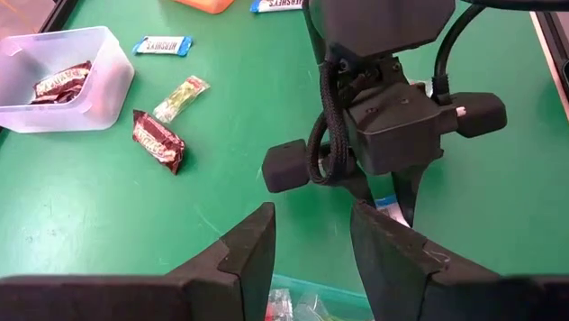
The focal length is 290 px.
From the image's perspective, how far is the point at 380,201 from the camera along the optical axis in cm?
27.7

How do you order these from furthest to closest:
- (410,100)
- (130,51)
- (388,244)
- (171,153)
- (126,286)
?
(130,51)
(171,153)
(410,100)
(388,244)
(126,286)

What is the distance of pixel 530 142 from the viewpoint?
0.279 m

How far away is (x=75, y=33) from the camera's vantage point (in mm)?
392

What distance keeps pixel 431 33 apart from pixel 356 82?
72mm

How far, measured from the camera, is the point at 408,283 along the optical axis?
6.5cm

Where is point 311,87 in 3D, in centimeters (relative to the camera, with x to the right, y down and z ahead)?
(3.3, -8.8, 35.6)

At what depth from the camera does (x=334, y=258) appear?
10.52 inches

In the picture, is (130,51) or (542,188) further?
(130,51)

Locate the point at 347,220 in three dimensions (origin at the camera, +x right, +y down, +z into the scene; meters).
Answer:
(0.060, 0.058, 0.280)

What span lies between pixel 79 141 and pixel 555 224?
1.752ft

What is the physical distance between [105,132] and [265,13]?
27.9 cm

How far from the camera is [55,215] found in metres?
0.345

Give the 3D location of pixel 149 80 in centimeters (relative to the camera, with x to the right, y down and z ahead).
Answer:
(-19.3, -11.3, 41.6)

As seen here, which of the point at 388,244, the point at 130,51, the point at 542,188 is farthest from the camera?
the point at 130,51

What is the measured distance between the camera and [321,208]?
28.9 cm

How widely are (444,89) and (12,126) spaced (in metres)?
0.522

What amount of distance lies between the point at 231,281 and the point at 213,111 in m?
0.335

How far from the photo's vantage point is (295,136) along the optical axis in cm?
33.1

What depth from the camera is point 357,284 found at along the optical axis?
0.254m

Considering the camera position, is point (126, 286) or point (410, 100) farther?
point (410, 100)

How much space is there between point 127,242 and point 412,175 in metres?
0.295

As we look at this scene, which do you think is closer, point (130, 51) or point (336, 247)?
point (336, 247)
